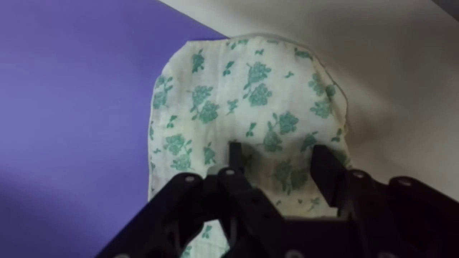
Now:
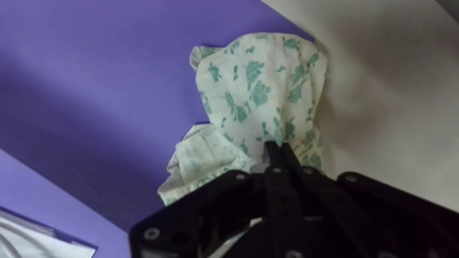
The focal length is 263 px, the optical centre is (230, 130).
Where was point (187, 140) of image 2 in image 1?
hidden
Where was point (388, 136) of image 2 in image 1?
hidden
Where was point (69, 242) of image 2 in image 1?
out of view
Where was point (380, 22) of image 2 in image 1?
[403, 60]
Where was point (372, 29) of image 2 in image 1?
[393, 70]
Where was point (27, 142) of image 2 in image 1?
out of view
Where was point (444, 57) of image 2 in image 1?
out of view
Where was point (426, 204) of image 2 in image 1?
on the gripper
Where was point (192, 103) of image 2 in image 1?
hidden
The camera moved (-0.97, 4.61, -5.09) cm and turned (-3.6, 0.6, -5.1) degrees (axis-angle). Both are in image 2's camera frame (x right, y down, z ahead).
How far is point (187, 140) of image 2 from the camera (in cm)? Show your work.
Same point in image 1: hidden, so can't triangulate
Depth by eye: about 23.7 cm
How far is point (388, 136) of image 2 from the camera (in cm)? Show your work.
Same point in image 1: hidden, so can't triangulate
Depth by eye: about 27.1 cm
